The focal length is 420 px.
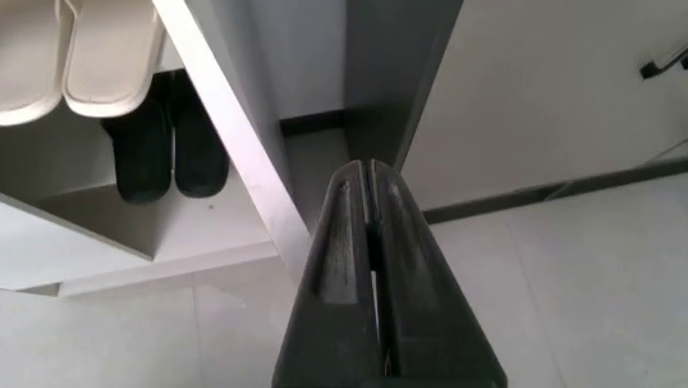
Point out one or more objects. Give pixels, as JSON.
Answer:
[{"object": "white slippers", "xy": [45, 45]}]

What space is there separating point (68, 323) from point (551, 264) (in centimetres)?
117.4

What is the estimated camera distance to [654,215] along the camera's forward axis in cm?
108.0

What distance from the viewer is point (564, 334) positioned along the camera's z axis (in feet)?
3.287

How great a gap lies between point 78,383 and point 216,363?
12.31 inches

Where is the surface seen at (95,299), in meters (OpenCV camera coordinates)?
(-0.593, 0.250, 0.972)

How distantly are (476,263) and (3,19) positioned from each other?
3.199ft

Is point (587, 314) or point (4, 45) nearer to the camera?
point (4, 45)

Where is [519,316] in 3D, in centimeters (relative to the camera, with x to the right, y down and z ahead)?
(42.2, 29.6, 100.7)

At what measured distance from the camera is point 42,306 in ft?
3.158

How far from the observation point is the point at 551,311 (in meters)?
1.013

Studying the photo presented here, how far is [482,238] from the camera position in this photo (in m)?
1.052

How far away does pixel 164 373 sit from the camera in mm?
944

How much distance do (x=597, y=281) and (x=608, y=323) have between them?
3.99 inches

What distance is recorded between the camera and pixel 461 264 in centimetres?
102.5

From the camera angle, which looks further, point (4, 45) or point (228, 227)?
point (228, 227)

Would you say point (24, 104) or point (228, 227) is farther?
point (228, 227)

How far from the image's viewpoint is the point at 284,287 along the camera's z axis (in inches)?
39.46
